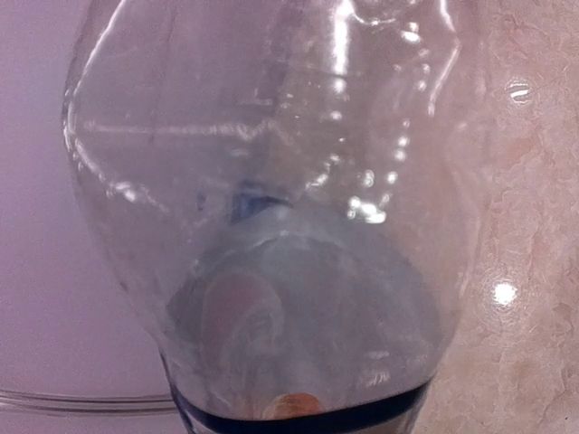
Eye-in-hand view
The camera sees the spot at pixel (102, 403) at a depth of 49.6 cm.
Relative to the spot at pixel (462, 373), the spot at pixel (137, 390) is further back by 28.2 cm.
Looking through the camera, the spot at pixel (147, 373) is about 57.6 cm away.
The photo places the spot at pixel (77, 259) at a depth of 47.7 cm.
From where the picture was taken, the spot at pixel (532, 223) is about 25.6 cm away.
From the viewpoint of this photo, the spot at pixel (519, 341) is 24.2 cm away.
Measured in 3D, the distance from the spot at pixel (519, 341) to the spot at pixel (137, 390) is 68.4 cm.
